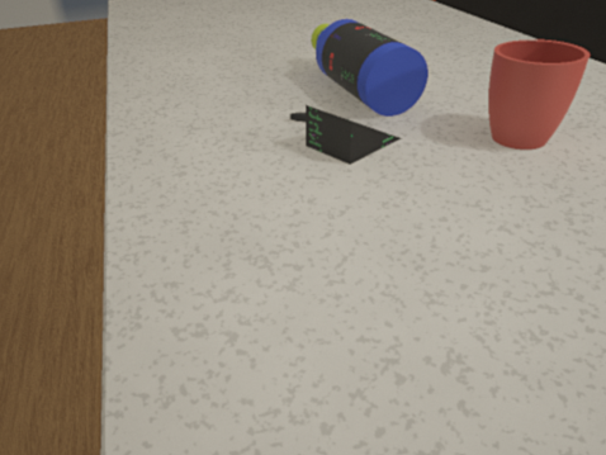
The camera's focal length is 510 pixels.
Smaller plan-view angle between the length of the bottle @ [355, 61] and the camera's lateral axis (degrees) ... 69
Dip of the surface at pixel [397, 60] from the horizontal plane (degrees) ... 90
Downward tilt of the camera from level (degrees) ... 34
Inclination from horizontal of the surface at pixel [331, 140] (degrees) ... 90
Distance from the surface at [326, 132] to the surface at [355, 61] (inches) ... 4
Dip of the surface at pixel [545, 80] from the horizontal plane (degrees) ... 88
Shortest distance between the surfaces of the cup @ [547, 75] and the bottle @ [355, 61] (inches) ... 2
